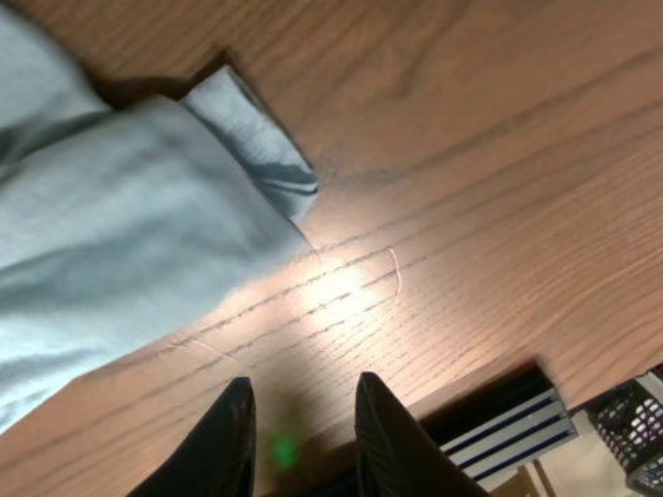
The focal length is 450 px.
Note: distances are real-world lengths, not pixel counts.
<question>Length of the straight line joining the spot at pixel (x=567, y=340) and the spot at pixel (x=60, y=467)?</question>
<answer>About 34.0 centimeters, straight-line.</answer>
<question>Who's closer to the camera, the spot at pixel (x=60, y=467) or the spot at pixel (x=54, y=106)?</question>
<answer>The spot at pixel (x=54, y=106), by the look of it.</answer>
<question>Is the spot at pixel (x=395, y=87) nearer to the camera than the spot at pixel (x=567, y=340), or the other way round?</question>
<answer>The spot at pixel (x=395, y=87), it seems.</answer>
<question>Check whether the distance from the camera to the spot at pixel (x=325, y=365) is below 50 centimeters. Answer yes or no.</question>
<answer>Yes</answer>
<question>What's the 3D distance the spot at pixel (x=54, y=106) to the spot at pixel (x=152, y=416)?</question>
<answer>My estimate is 18.7 centimeters.</answer>
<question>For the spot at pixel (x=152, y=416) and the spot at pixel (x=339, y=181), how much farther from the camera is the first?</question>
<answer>4.7 centimeters more distance.</answer>
